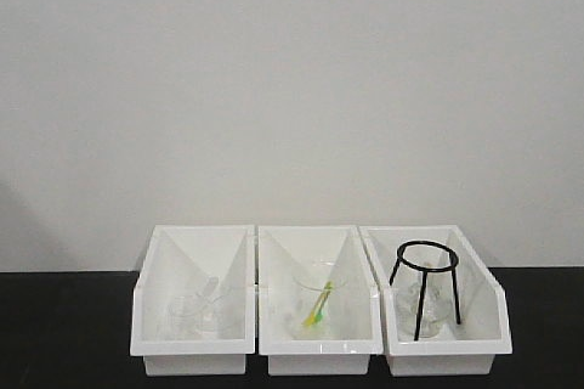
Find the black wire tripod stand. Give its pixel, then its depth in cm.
(401, 261), 92.7 cm
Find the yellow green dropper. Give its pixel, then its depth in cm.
(315, 317), 86.0 cm
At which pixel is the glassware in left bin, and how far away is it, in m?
(199, 316), 0.880 m
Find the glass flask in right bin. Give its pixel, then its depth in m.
(437, 323), 0.865 m
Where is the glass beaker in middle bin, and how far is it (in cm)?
(315, 289), 94.1 cm
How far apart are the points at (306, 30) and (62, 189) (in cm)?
45.7
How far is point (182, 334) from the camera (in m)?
0.855
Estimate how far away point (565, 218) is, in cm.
100.3
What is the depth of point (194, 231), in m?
0.923
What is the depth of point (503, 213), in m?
0.998
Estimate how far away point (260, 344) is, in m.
0.746
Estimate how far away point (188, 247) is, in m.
0.928
